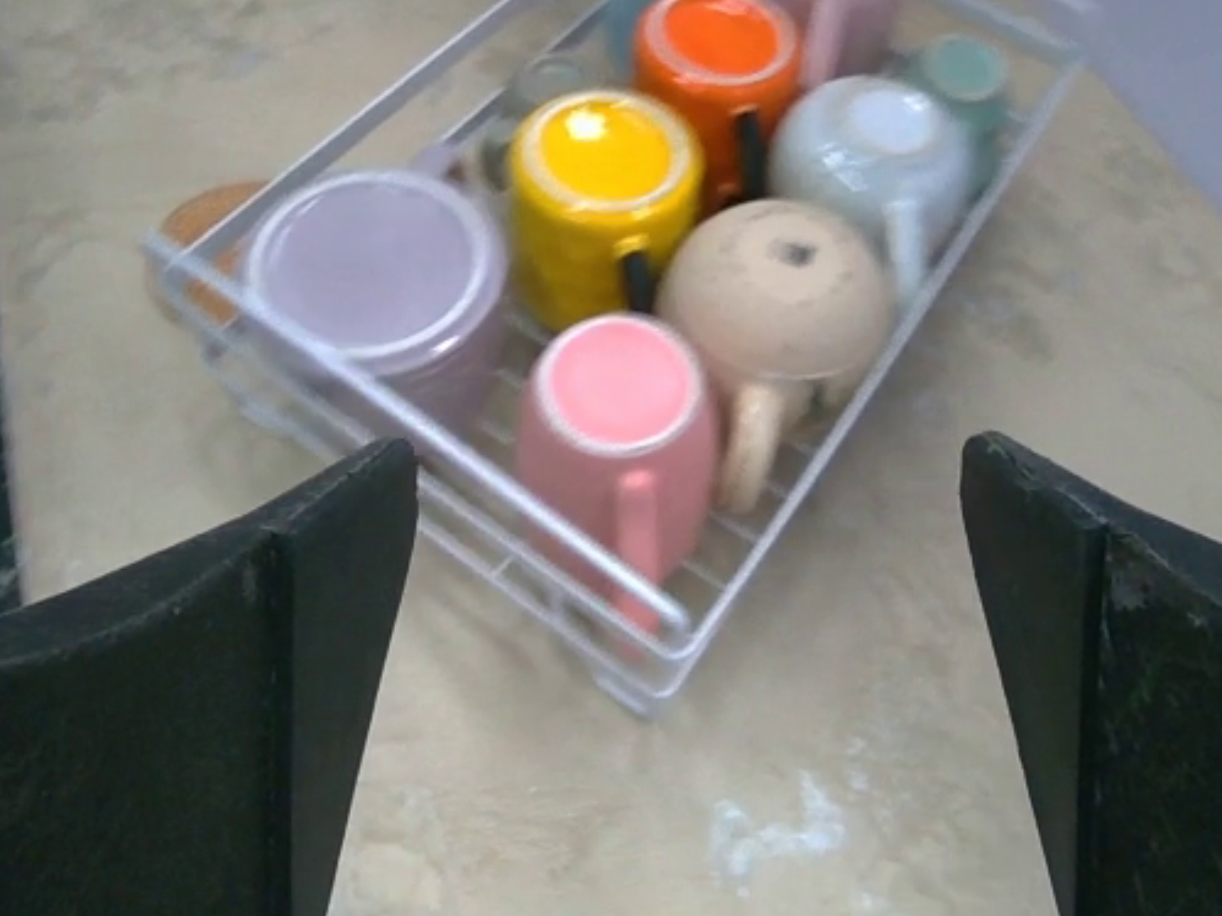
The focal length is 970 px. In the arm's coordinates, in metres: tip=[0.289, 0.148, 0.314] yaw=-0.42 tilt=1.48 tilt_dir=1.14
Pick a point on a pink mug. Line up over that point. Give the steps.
Pink mug: pixel (615, 437)
Spot straight below the gripper: (613, 788)
Error right in the image ≈ -0.008 m
Error up in the image ≈ 0.086 m
Image right, in the arm's axes = (cos(yaw), sin(yaw)) = (cos(-0.42), sin(-0.42)) = (0.913, -0.408)
Image up, in the arm's axes = (-sin(yaw), cos(yaw)) = (0.408, 0.913)
Move = error right × image right + error up × image up = -0.008 × (0.913, -0.408) + 0.086 × (0.408, 0.913) = (0.028, 0.082) m
New position = tip + move = (0.289, 0.148) + (0.028, 0.082) = (0.317, 0.230) m
Distance to move = √(0.028² + 0.082²) = 0.087 m
Lined up before the move (within 0.02 m)? 0.087 ≥ 0.02, so no
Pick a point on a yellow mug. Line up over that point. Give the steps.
Yellow mug: pixel (606, 160)
Spot straight below the gripper: (613, 788)
Error right in the image ≈ -0.017 m
Error up in the image ≈ 0.230 m
Image right, in the arm's axes = (cos(yaw), sin(yaw)) = (cos(-0.42), sin(-0.42)) = (0.913, -0.408)
Image up, in the arm's axes = (-sin(yaw), cos(yaw)) = (0.408, 0.913)
Move = error right × image right + error up × image up = -0.017 × (0.913, -0.408) + 0.230 × (0.408, 0.913) = (0.078, 0.217) m
New position = tip + move = (0.289, 0.148) + (0.078, 0.217) = (0.367, 0.365) m
Distance to move = √(0.078² + 0.217²) = 0.231 m
Lined up before the move (within 0.02 m)? 0.231 ≥ 0.02, so no
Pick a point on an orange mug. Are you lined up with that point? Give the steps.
Orange mug: pixel (713, 45)
Spot straight below the gripper: (613, 788)
Error right in the image ≈ 0.031 m
Error up in the image ≈ 0.310 m
Image right, in the arm's axes = (cos(yaw), sin(yaw)) = (cos(-0.42), sin(-0.42)) = (0.913, -0.408)
Image up, in the arm's axes = (-sin(yaw), cos(yaw)) = (0.408, 0.913)
Move = error right × image right + error up × image up = 0.031 × (0.913, -0.408) + 0.310 × (0.408, 0.913) = (0.155, 0.270) m
New position = tip + move = (0.289, 0.148) + (0.155, 0.270) = (0.444, 0.418) m
Distance to move = √(0.155² + 0.270²) = 0.311 m
Lined up (within 0.02 m)? 0.311 ≥ 0.02, so no
